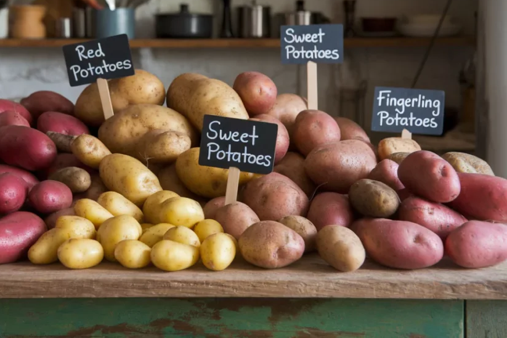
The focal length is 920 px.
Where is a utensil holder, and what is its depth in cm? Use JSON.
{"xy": [114, 23], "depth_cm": 334.2}
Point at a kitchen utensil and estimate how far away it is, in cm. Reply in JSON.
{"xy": [184, 24], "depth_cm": 335.4}
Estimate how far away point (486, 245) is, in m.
1.611
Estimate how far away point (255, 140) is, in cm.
170.4
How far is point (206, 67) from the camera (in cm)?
366.4
